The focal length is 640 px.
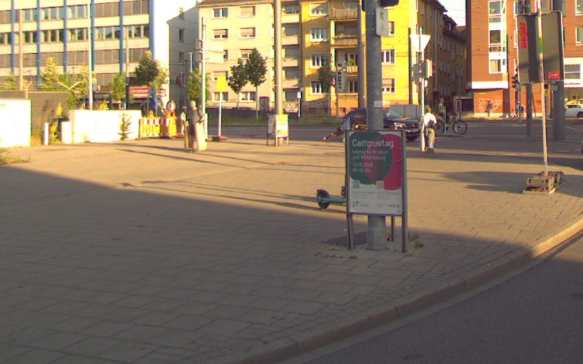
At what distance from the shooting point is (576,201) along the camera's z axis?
9.48m

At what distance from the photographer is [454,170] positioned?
1467 cm

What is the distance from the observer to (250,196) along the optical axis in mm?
11407

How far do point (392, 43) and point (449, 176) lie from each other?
63.3 m

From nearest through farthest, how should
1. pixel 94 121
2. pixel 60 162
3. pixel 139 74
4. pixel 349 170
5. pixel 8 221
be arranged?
pixel 349 170, pixel 8 221, pixel 60 162, pixel 94 121, pixel 139 74

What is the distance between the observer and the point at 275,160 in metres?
20.0

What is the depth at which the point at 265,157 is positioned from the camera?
20849 millimetres

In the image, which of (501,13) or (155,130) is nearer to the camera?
(155,130)

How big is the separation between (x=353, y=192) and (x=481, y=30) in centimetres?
6850

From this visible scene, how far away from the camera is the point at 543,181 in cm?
1069

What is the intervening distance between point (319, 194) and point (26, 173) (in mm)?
9312

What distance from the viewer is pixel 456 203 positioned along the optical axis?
9.69 meters

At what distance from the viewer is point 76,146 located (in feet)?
80.8

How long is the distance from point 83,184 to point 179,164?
4449 mm

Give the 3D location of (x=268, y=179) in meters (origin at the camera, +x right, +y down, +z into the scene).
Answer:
(-0.46, -0.06, 14.01)

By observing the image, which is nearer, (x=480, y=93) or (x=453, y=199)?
(x=453, y=199)

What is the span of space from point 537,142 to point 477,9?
5082 cm

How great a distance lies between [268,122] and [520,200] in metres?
17.3

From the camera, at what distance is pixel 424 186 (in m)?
11.7

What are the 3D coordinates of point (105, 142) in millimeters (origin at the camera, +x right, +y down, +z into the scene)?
(-7471, -1638, 27236)

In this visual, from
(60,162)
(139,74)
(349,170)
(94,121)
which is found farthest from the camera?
(139,74)

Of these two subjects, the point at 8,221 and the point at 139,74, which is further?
the point at 139,74

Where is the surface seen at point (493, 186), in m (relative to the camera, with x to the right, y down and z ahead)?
(3.69, 0.10, 11.45)
